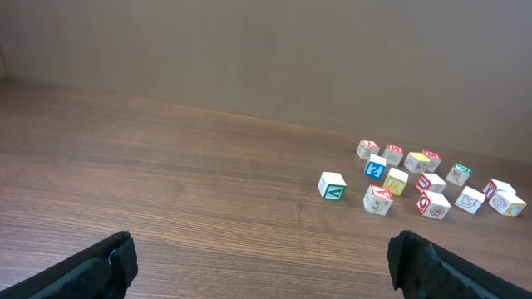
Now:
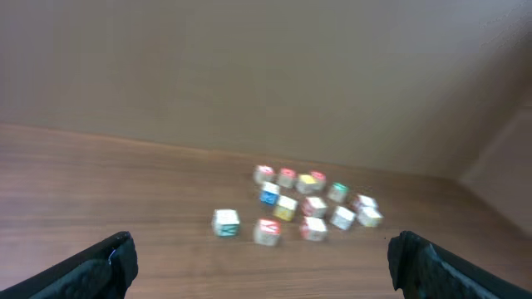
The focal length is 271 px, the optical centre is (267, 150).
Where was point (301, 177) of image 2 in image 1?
[411, 154]
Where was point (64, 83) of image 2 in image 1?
[181, 58]
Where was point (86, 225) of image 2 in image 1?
[197, 172]
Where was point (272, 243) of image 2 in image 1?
[384, 213]
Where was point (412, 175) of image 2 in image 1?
out of view
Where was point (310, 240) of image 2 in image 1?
[429, 217]
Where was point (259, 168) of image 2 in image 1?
[364, 142]
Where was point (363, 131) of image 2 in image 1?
[488, 109]
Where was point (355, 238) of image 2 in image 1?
[487, 223]
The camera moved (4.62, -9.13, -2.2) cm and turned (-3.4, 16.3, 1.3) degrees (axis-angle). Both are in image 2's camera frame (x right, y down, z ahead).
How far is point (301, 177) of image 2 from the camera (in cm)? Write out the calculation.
Same point in image 1: (411, 154)
Lens distortion: small
With the camera's turn undone = (411, 154) rotated by (3.4, -16.3, -1.3) degrees = (323, 136)
Shift in y = 136 - 177 = -41 px
Pixels from centre = 136 - 150 = -14 px
Depth = (focal length × move down - pixels from centre × move ahead) / shift = (271 × (-9.13) - (-14) × (-2.2)) / (-41) = (-2474.23 - 30.8) / (-41) = -2505.03 / (-41) = 61.1 cm
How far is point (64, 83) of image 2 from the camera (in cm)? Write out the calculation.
Same point in image 1: (181, 58)
Lens distortion: small
With the camera's turn undone = (181, 58) rotated by (3.4, -16.3, -1.3) degrees = (78, 27)
Shift in y = 27 - 83 = -56 px
Pixels from centre = 27 - 150 = -123 px
Depth = (focal length × move down - pixels from centre × move ahead) / shift = (271 × (-9.13) - (-123) × (-2.2)) / (-56) = (-2474.23 - 270.6) / (-56) = -2744.83 / (-56) = 49.0 cm
